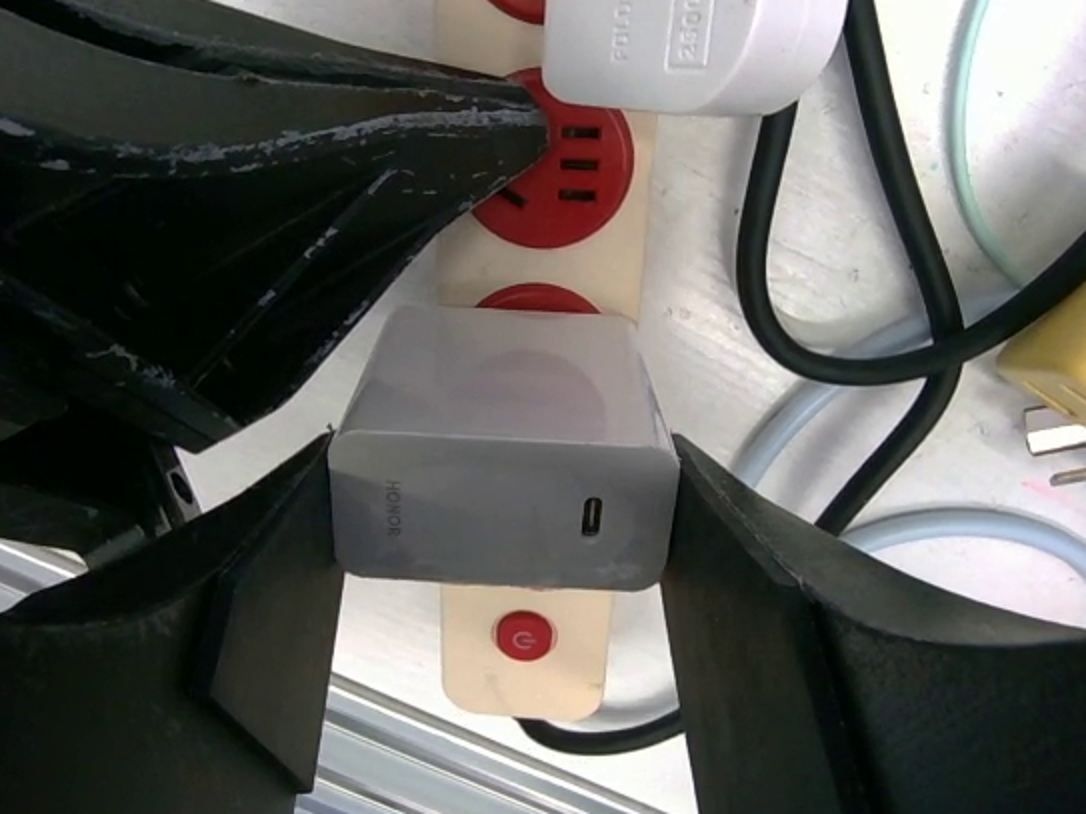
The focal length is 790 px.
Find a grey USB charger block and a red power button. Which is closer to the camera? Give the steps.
Grey USB charger block: pixel (505, 437), depth ≈ 12.1 cm
Red power button: pixel (519, 631), depth ≈ 20.0 cm
Comparison: 12.1 < 20.0
Closer: grey USB charger block
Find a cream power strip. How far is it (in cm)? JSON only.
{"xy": [545, 683], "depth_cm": 20.8}
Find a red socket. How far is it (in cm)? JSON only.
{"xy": [579, 175], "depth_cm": 15.7}
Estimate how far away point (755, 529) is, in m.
0.10
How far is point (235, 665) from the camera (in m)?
0.08
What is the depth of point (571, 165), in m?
0.16
